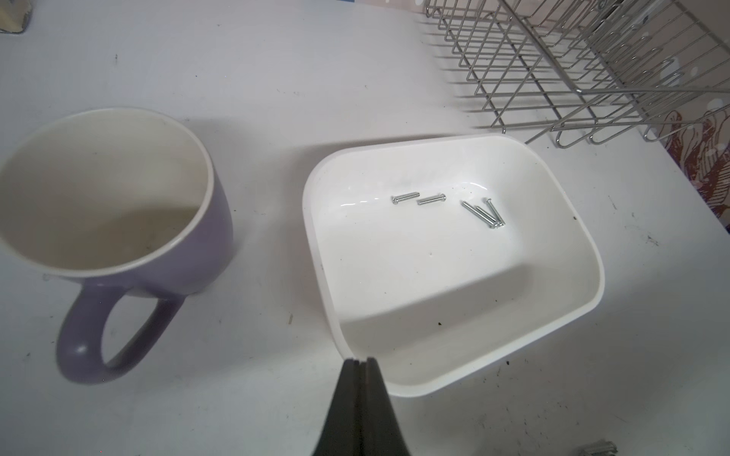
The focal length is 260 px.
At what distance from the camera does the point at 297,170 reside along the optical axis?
0.853ft

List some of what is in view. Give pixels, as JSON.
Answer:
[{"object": "purple mug", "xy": [118, 236]}]

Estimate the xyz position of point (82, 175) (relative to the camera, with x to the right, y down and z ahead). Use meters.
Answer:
(-0.147, -0.024, 0.136)

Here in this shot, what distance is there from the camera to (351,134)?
0.296 m

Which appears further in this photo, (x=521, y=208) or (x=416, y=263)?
(x=521, y=208)

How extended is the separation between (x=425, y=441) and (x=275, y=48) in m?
0.413

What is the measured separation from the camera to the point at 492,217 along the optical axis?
28.8cm

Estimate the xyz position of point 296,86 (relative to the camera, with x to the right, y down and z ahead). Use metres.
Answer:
(-0.076, -0.152, 0.305)

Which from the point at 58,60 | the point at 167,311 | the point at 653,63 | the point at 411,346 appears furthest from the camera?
the point at 653,63

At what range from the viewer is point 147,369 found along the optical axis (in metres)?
0.172

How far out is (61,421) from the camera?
15.3cm

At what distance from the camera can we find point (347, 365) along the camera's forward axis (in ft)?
0.290

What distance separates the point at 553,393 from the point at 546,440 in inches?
1.47

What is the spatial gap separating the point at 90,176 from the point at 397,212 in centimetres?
22.4

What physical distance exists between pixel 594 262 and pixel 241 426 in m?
0.303

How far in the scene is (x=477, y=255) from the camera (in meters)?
0.269

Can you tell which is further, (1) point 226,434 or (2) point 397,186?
(2) point 397,186

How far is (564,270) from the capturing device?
24.0 centimetres
